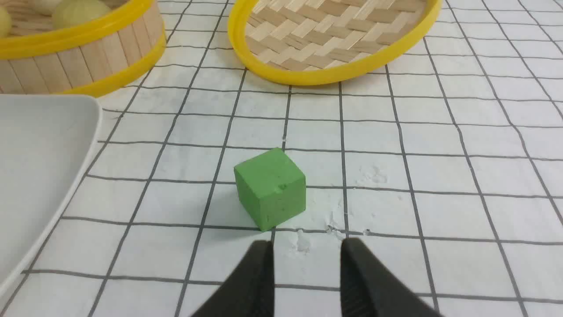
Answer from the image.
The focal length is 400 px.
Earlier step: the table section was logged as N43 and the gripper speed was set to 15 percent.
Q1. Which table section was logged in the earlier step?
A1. The table section was logged as N43.

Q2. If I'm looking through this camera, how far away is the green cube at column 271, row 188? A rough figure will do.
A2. Approximately 226 millimeters

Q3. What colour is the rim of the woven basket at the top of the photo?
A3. Yellow

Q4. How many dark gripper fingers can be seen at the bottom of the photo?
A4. There are two dark gripper fingers.

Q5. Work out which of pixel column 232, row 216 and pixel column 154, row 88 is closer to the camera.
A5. Pixel column 232, row 216

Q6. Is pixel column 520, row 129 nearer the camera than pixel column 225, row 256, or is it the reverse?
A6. Pixel column 225, row 256

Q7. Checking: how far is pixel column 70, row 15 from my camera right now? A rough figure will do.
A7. Approximately 349 millimeters

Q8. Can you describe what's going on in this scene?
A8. A small block sits on a white surface marked with a grid of dark lines, just ahead of two dark gripper fingers. Behind it are woven baskets, one holding some pale rounded items, and part of a smooth white object shows at the left edge.

